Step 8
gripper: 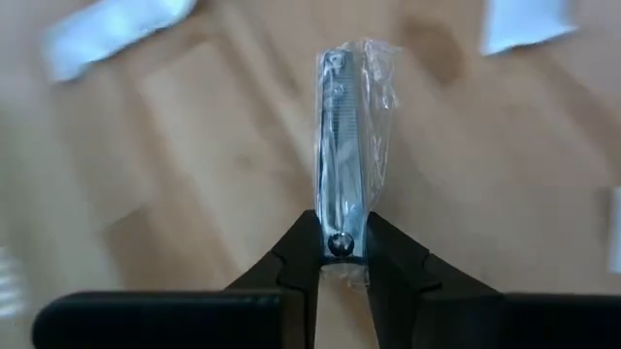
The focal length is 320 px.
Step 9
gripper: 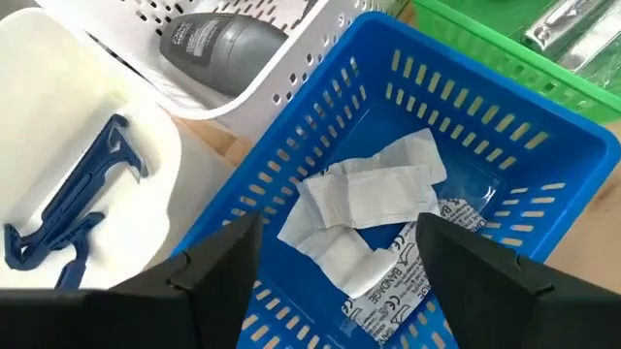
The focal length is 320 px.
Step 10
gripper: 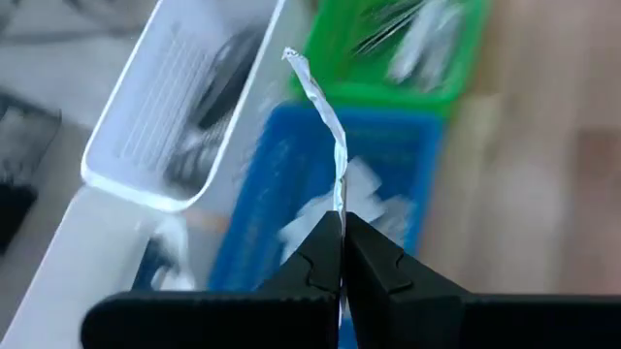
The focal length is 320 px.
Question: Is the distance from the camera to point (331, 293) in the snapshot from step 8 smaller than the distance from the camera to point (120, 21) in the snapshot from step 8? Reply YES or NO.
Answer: YES.

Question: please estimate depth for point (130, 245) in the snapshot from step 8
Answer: Point (130, 245) in the snapshot from step 8 sits about 12.4 centimeters away.

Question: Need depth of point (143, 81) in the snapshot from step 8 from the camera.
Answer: Close to 13.6 centimeters.

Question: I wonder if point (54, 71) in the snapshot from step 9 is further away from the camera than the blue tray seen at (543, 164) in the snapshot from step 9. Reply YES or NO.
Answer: YES.

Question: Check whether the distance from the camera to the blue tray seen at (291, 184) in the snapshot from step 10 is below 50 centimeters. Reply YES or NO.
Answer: YES.

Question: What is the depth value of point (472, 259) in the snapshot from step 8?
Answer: It's 10.8 centimeters away.

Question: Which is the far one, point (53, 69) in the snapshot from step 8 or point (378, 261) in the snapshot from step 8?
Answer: That's point (53, 69) in the snapshot from step 8.

